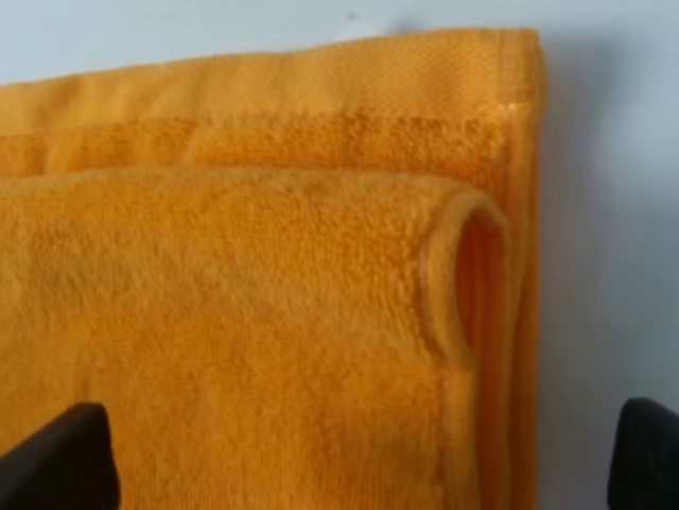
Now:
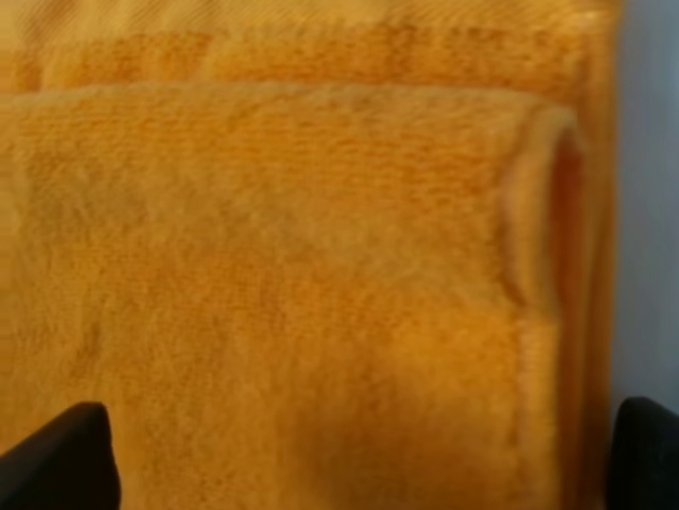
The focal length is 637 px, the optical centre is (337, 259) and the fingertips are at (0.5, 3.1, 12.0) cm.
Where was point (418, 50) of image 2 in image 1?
[369, 137]
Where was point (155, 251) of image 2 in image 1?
[139, 314]
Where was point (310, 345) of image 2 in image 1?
[272, 395]
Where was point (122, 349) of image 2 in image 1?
[108, 403]
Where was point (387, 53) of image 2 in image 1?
[343, 140]
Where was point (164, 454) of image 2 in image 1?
[144, 497]
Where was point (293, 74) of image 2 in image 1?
[263, 158]
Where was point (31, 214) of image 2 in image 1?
[31, 283]
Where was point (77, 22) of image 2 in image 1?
[80, 109]
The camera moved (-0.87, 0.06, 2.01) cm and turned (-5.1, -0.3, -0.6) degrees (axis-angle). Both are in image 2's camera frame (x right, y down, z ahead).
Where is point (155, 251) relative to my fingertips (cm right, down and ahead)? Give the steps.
In image 1: (139, 314)
Lens distortion: small
Corrected for the turn = (139, 314) rotated by (5.1, 0.3, 0.6) degrees = (143, 255)
Disparity in x = 143 − 155 = -12 px
Pixels from centre = 143 − 337 = -194 px
Depth = (focal length × move right − pixels from centre × move ahead) ÷ disparity = (637 × (-0.87) − (-194) × 2.01) ÷ (-12) = (-554.19 − (-389.94)) ÷ (-12) = -164.25 ÷ (-12) = 13.7 cm
Right of the camera = (x − centre x) × depth ÷ focal length = (155 − 337) × 13.7 ÷ 637 = -3.9 cm
Down from the camera = (y − centre y) × depth ÷ focal length = (251 − 259) × 13.7 ÷ 637 = -0.2 cm
Offset = (right, down, depth) − fingertips = (-3.9, -0.2, 13.7) − (0.5, 3.1, 12.0) = (-4.4, -3.3, 1.7) cm
Is that point where the fingertips would close? no
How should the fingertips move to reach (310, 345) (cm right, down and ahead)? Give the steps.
In image 1: (272, 395)
Lens distortion: small
Corrected for the turn = (272, 395) rotated by (5.1, 0.3, 0.6) degrees = (275, 336)
Disparity in x = 275 − 310 = -35 px
Pixels from centre = 275 − 337 = -62 px
Depth = (focal length × move right − pixels from centre × move ahead) ÷ disparity = (637 × (-0.87) − (-62) × 2.01) ÷ (-35) = (-554.19 − (-124.62)) ÷ (-35) = -429.57 ÷ (-35) = 12.3 cm
Right of the camera = (x − centre x) × depth ÷ focal length = (310 − 337) × 12.3 ÷ 637 = -0.5 cm
Down from the camera = (y − centre y) × depth ÷ focal length = (345 − 259) × 12.3 ÷ 637 = 1.7 cm
Offset = (right, down, depth) − fingertips = (-0.5, 1.7, 12.3) − (0.5, 3.1, 12.0) = (-1.0, -1.4, 0.3) cm
Is that point where the fingertips would close? maybe
